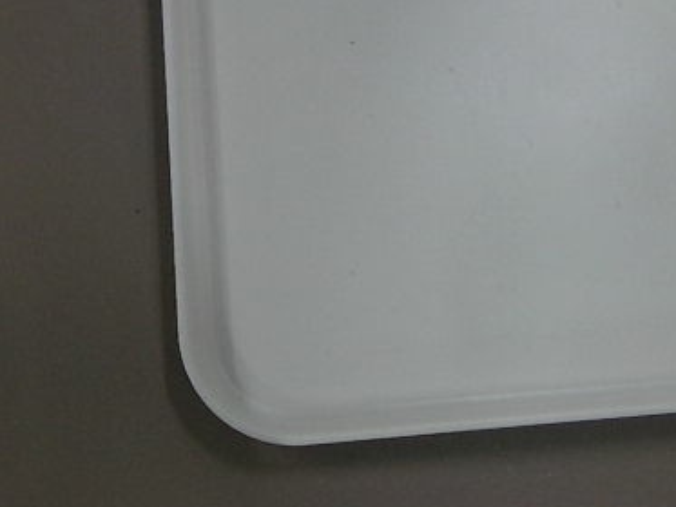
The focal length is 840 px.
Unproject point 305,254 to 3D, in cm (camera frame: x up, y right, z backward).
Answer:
(0.0, -1.0, -26.8)

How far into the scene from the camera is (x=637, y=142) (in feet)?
0.95

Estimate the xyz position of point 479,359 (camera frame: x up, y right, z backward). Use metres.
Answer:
(-0.033, 0.044, -0.266)

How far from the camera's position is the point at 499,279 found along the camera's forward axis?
0.895ft

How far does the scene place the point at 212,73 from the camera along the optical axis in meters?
0.28

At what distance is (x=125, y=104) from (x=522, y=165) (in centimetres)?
13.2

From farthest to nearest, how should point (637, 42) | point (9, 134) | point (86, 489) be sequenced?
point (637, 42)
point (9, 134)
point (86, 489)

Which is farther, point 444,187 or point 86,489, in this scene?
point 444,187

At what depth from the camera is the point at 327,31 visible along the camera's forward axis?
0.936 feet

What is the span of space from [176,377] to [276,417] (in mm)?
33

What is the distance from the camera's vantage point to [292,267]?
26.6cm

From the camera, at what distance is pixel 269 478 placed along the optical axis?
253mm

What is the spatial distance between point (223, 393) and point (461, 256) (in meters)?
0.09

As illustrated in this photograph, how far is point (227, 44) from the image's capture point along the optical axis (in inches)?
11.04

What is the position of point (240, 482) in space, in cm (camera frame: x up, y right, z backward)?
(-6.9, -2.9, -25.1)

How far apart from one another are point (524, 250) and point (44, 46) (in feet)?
0.56

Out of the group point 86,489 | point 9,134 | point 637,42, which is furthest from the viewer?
point 637,42

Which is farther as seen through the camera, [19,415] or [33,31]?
[33,31]

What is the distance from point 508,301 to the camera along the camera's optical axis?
0.27m

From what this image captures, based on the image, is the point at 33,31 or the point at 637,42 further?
the point at 637,42

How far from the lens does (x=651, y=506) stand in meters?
0.26

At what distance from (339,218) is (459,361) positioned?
5.9 cm

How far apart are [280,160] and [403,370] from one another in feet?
0.26
